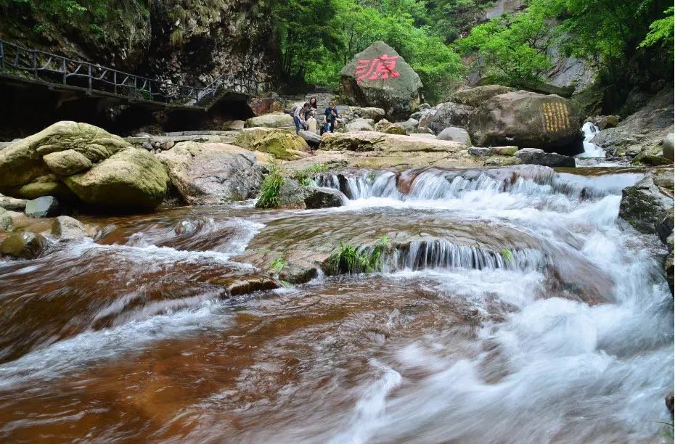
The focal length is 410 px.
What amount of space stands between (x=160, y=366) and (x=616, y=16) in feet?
62.6

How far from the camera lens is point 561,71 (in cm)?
2969

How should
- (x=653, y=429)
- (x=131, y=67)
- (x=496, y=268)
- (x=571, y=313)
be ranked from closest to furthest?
(x=653, y=429) → (x=571, y=313) → (x=496, y=268) → (x=131, y=67)

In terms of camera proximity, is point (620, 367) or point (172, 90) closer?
point (620, 367)

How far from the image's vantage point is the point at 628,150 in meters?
12.4

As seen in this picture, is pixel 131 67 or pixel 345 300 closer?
pixel 345 300

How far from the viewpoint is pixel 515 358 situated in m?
2.80

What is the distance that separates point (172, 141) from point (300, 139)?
4165mm

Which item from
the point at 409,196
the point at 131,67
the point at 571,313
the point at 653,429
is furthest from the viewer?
the point at 131,67

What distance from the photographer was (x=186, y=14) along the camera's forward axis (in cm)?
1992

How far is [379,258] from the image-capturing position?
15.5ft

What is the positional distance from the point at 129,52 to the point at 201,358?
1824 cm

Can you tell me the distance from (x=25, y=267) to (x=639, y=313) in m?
6.29

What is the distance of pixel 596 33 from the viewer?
1625 cm

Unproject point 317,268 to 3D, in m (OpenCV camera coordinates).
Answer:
(-0.22, 0.50, 4.52)

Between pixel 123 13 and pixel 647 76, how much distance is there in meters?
21.6

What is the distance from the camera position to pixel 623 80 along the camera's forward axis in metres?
18.4

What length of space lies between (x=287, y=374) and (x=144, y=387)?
812mm

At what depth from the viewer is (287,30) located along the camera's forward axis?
27.2 meters

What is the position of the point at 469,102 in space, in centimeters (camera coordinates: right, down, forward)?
(546, -492, 1702)

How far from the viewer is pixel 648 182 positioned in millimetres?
5582

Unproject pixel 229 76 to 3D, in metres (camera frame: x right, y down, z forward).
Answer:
(-6.03, -8.14, 23.09)

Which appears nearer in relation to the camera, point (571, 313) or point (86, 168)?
point (571, 313)
